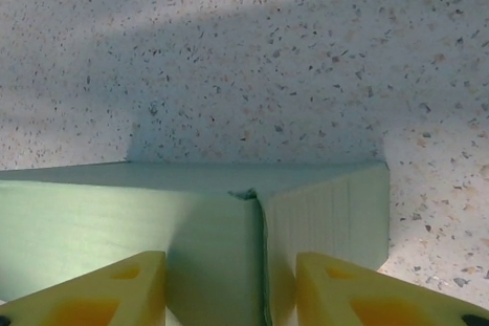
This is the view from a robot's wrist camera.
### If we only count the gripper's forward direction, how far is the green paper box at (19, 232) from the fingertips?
3.0cm

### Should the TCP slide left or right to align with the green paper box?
Left

